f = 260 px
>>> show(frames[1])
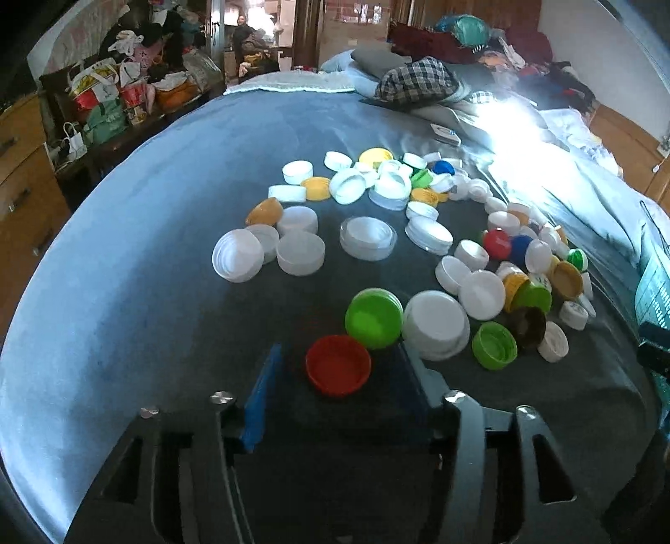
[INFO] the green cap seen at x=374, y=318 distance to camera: 0.124 m
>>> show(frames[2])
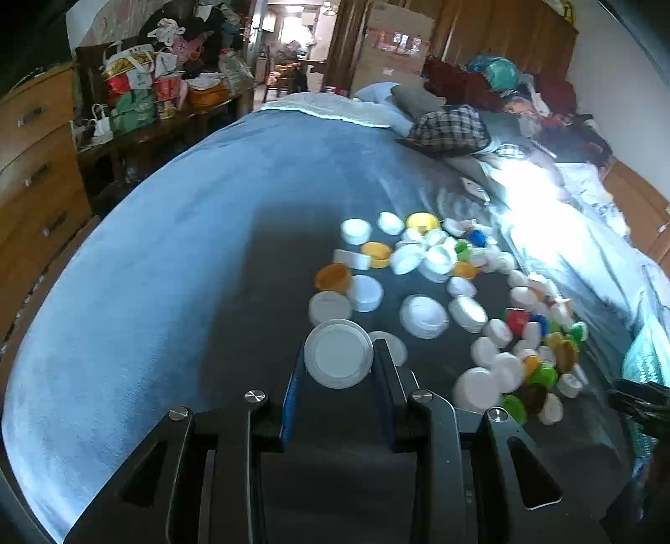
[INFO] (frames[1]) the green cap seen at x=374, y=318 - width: 0.029 m
